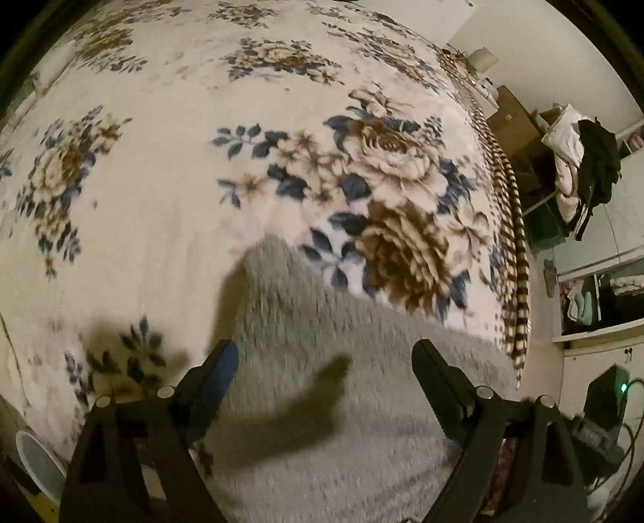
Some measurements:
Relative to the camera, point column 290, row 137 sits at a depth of 11.0 inches.
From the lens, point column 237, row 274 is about 8.7 inches away.
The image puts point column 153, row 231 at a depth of 7.8 inches.
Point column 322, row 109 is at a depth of 12.3 inches.
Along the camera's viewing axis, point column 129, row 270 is 7.2 inches out.
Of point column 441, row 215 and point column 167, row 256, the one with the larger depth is point column 441, row 215.
